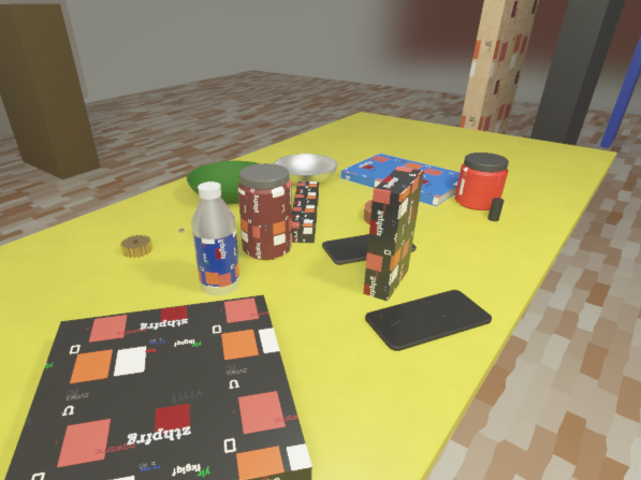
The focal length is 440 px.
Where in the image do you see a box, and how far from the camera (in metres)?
(392,231), 0.589 metres

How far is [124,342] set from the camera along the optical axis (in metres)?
0.493

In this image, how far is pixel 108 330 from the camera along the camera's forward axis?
0.510m

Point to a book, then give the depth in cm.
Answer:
[381,165], 108.6 cm

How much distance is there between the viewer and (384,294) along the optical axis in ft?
2.094

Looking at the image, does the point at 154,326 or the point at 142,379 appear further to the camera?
the point at 154,326

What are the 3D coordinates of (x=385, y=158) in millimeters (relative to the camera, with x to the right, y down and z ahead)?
(161, -202, 1135)

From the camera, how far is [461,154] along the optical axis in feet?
4.040

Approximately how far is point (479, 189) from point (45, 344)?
0.789 metres

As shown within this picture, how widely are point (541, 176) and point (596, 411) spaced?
695 millimetres

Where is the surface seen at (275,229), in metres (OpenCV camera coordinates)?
(-0.073, -0.017, 0.702)

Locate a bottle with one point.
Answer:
(215, 243)

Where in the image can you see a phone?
[426,319]

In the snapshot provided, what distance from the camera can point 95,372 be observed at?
0.450m

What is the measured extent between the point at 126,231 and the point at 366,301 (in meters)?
0.478

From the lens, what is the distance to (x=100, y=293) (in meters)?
0.635

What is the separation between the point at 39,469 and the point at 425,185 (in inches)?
33.34

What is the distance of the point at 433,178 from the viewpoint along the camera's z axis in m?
1.016

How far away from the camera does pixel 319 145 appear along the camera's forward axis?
128.8 cm
